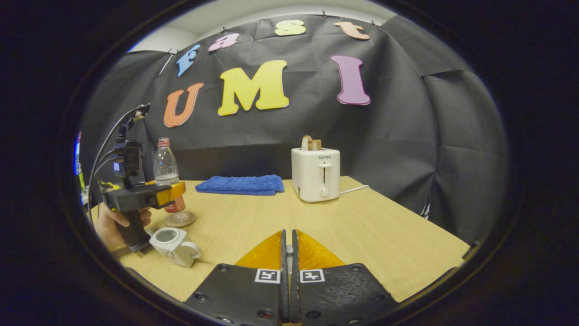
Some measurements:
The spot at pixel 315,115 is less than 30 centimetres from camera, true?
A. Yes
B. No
B.
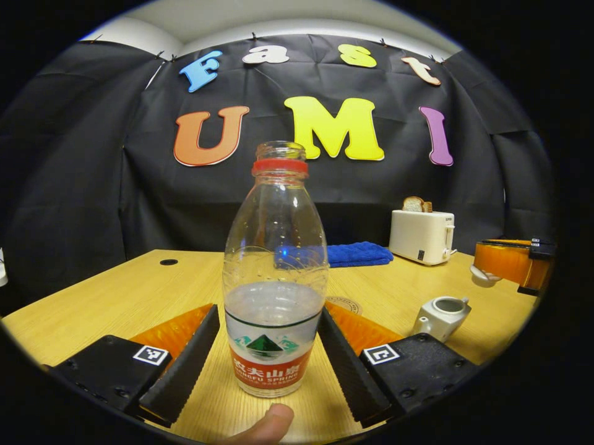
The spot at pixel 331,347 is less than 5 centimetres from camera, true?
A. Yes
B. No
B.
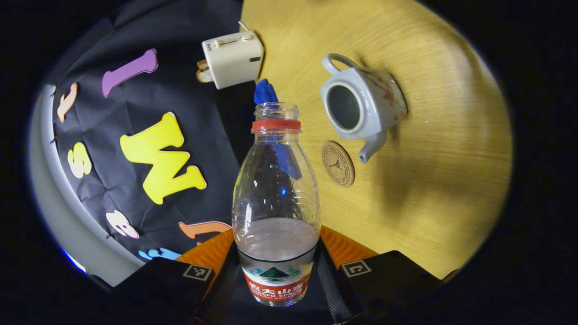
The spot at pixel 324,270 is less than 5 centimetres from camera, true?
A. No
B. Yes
A.
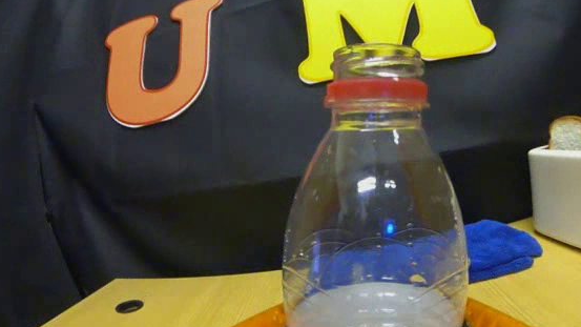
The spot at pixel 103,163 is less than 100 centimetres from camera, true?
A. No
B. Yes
B.
